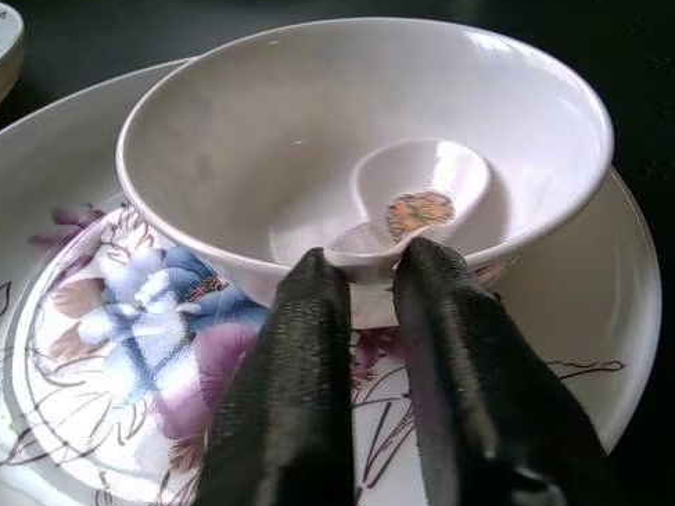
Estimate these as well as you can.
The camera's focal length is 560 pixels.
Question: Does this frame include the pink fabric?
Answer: No

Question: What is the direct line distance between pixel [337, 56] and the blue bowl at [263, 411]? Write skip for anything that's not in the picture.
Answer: skip

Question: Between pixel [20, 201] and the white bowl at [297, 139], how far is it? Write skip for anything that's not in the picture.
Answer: My estimate is 102 mm.

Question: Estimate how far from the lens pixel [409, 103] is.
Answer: Maybe 197 mm.

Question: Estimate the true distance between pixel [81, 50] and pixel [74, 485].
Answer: It's about 290 mm.

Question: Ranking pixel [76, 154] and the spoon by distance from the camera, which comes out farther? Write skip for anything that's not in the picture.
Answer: Pixel [76, 154] is further.

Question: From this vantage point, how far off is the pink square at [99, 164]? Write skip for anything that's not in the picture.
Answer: skip

